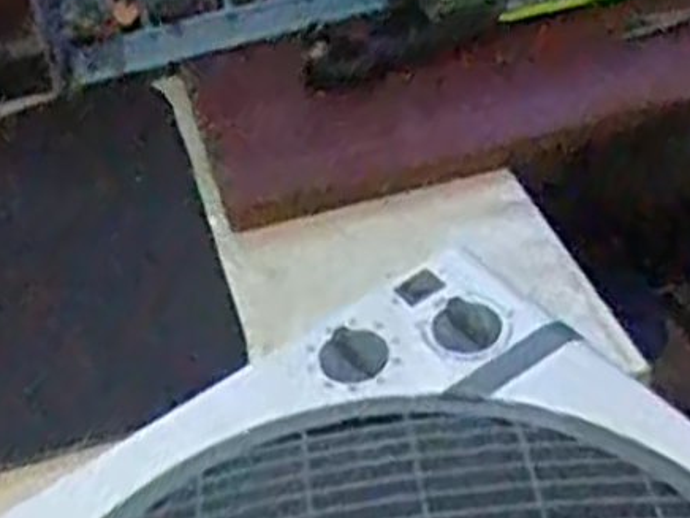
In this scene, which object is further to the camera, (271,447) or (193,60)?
(193,60)

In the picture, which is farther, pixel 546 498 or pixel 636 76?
pixel 636 76

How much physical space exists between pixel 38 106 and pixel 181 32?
13.3cm

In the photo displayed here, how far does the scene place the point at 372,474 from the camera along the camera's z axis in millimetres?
500

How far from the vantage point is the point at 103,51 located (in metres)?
0.961

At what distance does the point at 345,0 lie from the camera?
1002 mm

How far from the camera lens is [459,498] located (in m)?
0.485

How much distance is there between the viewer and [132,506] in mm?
517

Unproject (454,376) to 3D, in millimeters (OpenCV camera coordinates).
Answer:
(50, 53, 548)

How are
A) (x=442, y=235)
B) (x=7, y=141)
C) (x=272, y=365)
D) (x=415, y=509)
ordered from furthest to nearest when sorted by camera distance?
1. (x=7, y=141)
2. (x=442, y=235)
3. (x=272, y=365)
4. (x=415, y=509)

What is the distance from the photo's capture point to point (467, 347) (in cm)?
56.1

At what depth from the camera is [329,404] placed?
0.544 meters

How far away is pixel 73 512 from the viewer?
0.538 metres

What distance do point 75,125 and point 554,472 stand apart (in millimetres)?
581

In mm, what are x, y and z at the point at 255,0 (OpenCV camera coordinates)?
(-76, -218, 1015)

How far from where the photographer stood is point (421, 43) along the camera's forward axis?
98.0 centimetres

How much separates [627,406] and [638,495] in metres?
0.055

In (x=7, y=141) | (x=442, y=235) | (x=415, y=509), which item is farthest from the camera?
(x=7, y=141)

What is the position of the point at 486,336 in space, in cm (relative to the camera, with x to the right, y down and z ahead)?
(6.7, 3.7, 56.8)

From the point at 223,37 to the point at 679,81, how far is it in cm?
37.6

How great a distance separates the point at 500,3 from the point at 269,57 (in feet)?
0.639

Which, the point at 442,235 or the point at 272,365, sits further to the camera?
the point at 442,235

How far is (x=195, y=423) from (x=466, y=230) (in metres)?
0.239
